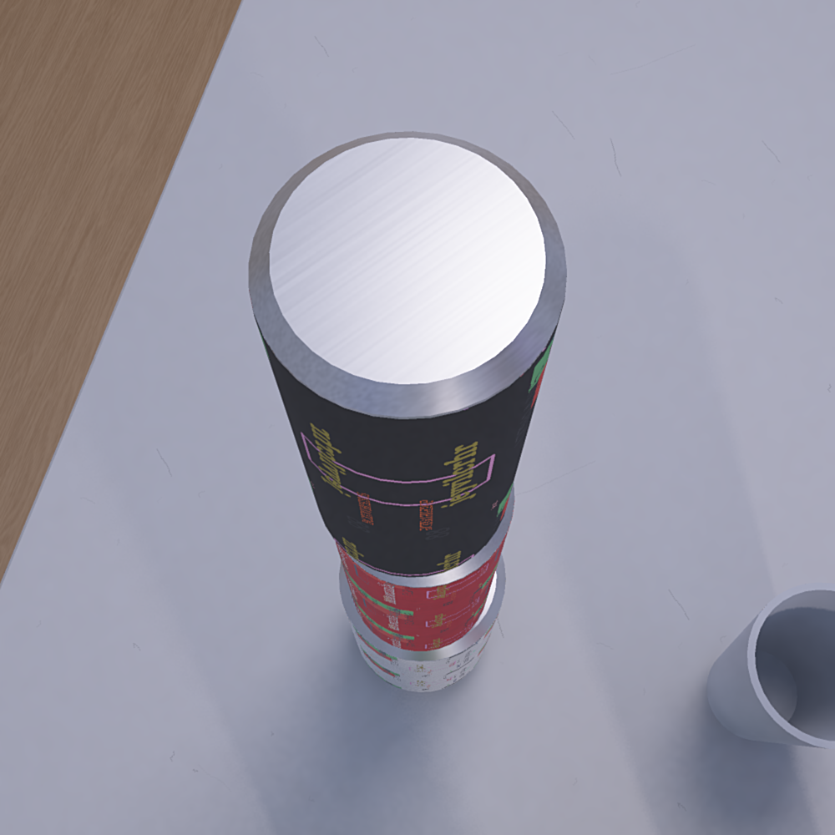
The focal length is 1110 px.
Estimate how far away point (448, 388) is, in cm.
17.4
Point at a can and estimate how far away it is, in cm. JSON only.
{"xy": [408, 338], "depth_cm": 17.5}
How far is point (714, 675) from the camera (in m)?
0.518
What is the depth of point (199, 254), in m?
0.618
